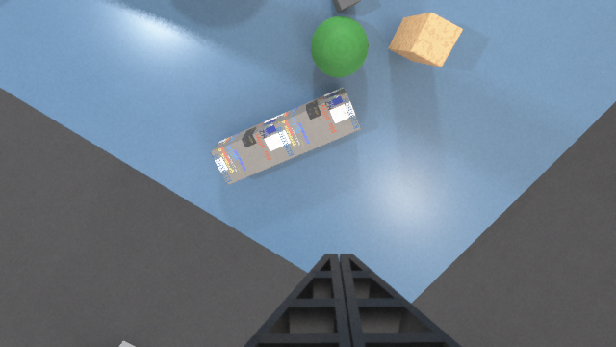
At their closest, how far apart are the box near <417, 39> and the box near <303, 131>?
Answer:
Approx. 7.3 cm
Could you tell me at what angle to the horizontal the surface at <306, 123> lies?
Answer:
Approx. 0 degrees
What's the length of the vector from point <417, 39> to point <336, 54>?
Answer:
Approx. 8.5 cm
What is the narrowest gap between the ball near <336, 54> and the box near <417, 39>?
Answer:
Approx. 3.1 cm
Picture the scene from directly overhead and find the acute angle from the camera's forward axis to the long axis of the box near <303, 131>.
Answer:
Approx. 68 degrees
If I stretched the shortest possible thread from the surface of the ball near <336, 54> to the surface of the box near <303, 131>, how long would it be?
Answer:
Approx. 1.7 cm
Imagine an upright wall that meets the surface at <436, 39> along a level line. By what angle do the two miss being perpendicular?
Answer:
Approx. 0 degrees
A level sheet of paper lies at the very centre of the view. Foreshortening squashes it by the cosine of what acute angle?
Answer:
Approx. 21 degrees
